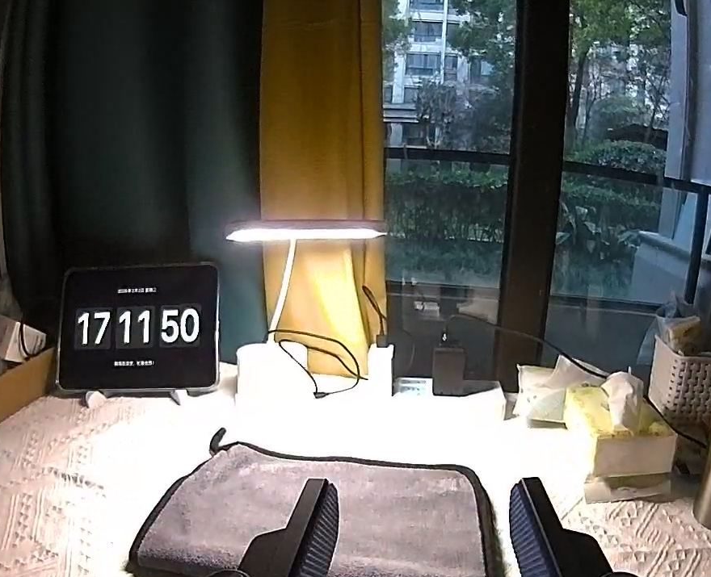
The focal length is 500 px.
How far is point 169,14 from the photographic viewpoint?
608mm

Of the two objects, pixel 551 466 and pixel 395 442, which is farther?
pixel 395 442

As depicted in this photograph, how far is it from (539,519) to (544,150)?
27.30 inches

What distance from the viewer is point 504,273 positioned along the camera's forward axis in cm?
76.8

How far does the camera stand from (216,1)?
57.0cm

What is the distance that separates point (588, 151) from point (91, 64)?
1999 mm

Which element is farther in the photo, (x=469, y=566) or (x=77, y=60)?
(x=77, y=60)

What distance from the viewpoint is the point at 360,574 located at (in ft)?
1.048

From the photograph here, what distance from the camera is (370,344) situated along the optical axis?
684 millimetres

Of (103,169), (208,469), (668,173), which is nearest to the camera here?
(208,469)

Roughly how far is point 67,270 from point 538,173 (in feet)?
2.359

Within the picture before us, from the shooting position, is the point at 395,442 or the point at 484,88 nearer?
the point at 395,442

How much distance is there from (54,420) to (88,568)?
0.303 meters

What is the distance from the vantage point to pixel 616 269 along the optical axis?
2.424m

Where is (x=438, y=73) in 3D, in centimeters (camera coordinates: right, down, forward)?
(12.0, -34.6, 73.4)

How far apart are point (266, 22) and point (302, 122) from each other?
0.482 feet

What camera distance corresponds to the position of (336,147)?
601 millimetres

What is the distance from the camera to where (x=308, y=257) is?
63.7cm

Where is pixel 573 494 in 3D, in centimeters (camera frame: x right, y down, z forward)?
(21.9, 20.6, 43.8)

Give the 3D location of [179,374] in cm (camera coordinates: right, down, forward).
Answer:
(-24.8, 11.2, 65.9)

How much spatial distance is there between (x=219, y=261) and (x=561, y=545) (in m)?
0.679

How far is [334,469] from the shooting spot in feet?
1.607

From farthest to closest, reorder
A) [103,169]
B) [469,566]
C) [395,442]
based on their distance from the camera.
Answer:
1. [103,169]
2. [395,442]
3. [469,566]
